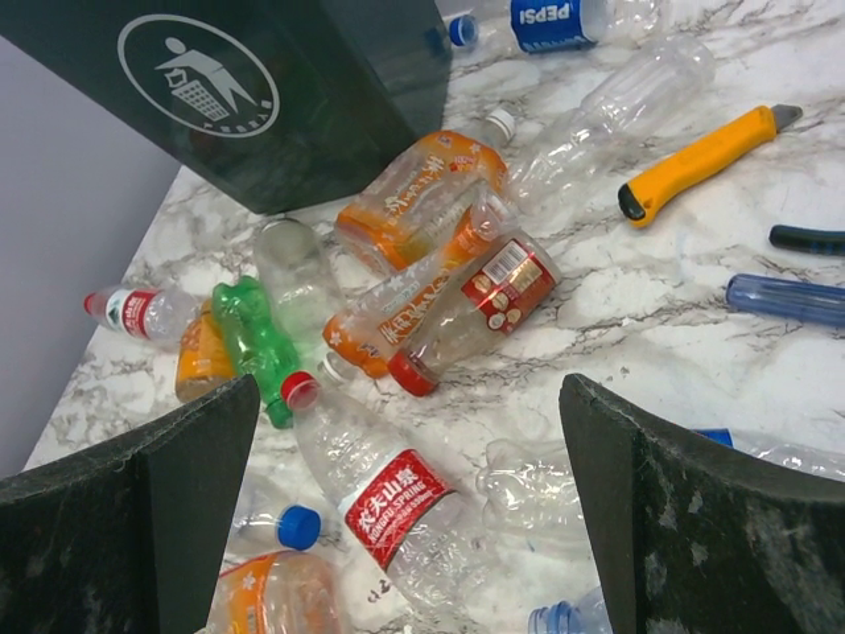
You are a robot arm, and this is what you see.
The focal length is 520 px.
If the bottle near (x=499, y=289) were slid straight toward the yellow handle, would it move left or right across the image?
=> right
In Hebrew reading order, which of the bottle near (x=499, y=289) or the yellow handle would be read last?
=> the bottle
